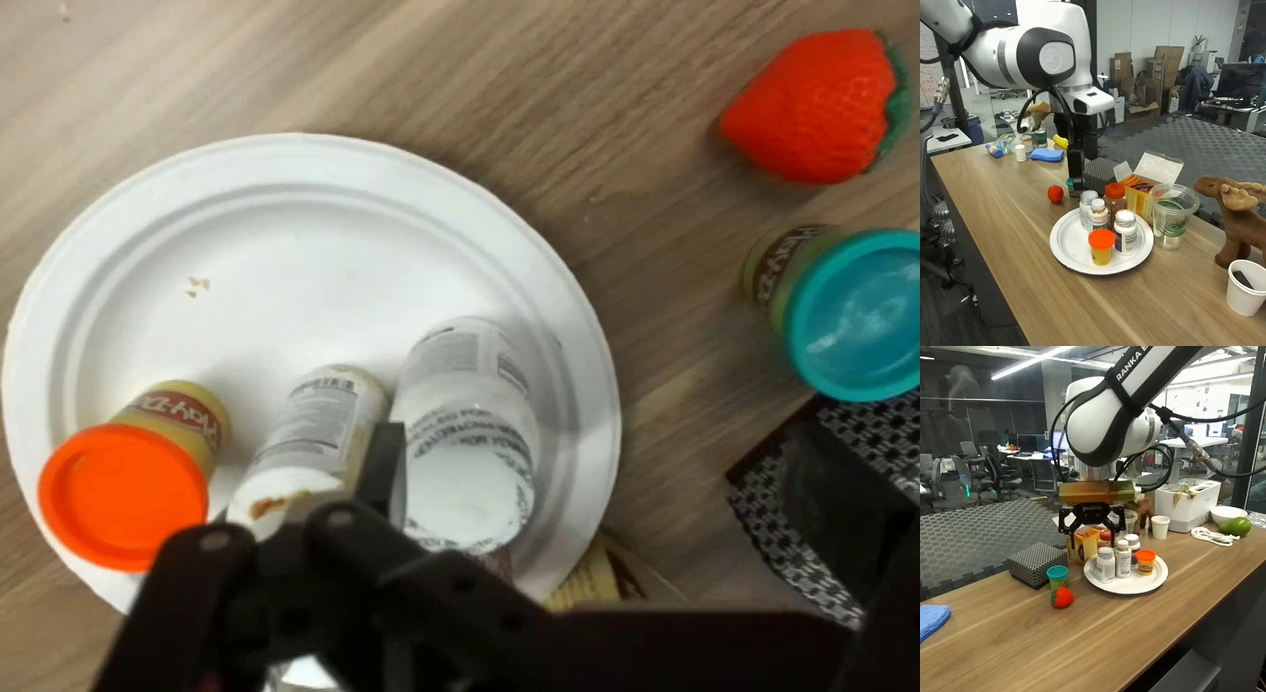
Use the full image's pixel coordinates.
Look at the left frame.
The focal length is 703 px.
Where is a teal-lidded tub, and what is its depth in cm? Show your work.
Pixel: (864, 312)
Endpoints: (852, 401), (859, 232)
Size in the image = √((859 − 852)² + (401 − 232)²) = 169 px
Actual size ≈ 5.0 cm
Distance = focal length × actual size ÷ size in the image = 703 × 5.0 ÷ 169 = 20.8 cm
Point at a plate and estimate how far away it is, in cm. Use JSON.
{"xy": [306, 260], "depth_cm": 24.8}
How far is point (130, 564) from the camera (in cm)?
23.0
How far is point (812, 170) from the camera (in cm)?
20.4
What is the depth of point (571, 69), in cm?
22.6
